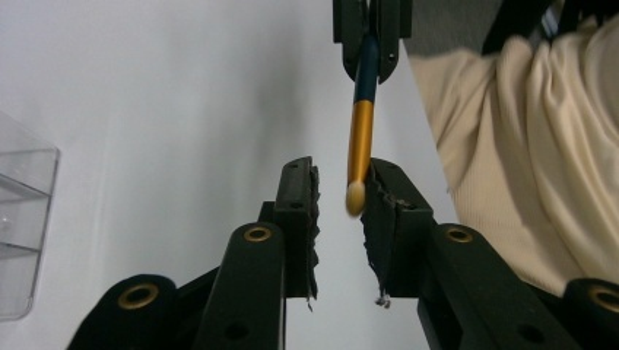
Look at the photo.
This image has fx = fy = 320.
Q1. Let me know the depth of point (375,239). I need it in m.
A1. About 0.088 meters from the camera.

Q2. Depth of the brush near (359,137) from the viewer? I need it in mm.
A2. Somewhere near 96 millimeters.

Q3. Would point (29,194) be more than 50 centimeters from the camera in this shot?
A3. nope

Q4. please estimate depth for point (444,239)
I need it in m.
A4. Depth: 0.069 meters.

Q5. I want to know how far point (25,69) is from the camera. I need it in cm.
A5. 28.3 centimeters.

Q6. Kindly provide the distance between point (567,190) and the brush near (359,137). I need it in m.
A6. Straight line: 0.250 meters.

